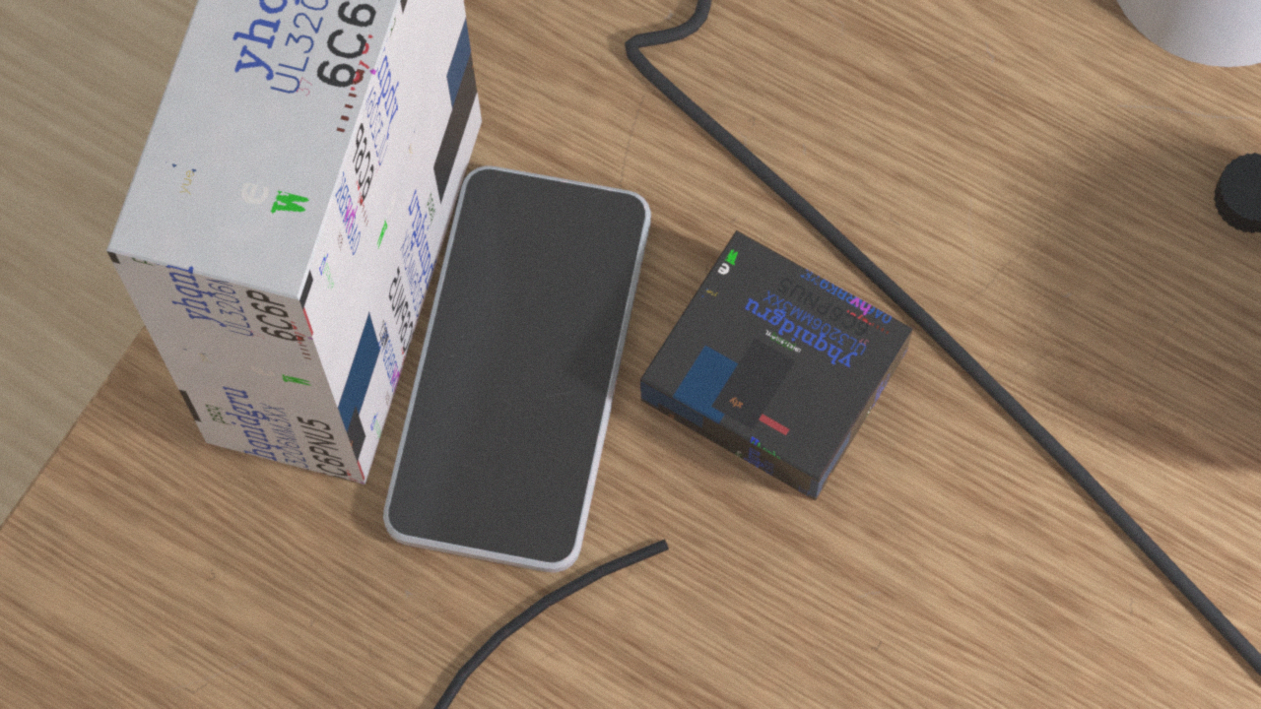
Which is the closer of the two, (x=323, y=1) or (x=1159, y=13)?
(x=323, y=1)

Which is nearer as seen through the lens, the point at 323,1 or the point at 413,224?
the point at 323,1

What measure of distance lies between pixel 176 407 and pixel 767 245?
23.5cm

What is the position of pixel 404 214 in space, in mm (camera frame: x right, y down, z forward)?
(-80, -50, 962)

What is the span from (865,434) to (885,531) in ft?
0.126

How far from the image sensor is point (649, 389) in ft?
3.311

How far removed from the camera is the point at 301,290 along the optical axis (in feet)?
2.741

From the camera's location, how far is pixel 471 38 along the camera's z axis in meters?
1.081

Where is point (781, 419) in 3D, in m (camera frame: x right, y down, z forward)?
(0.056, 0.024, 0.998)

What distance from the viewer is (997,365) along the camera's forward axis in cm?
103.2

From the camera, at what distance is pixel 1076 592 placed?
1002 millimetres

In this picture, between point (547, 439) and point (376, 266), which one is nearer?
point (376, 266)

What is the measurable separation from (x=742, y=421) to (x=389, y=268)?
0.143 m

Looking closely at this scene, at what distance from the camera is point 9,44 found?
2.026 meters

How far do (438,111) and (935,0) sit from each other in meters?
0.225

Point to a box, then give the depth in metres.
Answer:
[298,215], 0.843 metres

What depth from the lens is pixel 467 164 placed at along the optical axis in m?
1.061

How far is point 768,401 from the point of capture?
1.000 metres
